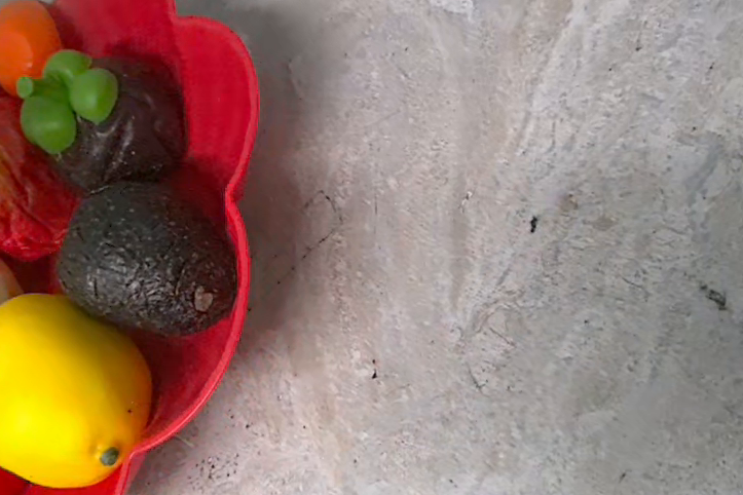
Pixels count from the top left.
**Question:** Using the wrist camera's axes, express the position of the avocado near 146,266 relative to the yellow fruit near 57,377 as left/right, up/down and forward/back distances.
**Answer:** right by 0.030 m / up by 0.036 m / forward by 0.004 m

**Question:** Is the measured width of the avocado near 146,266 below 0.04 m?
**Answer:** no

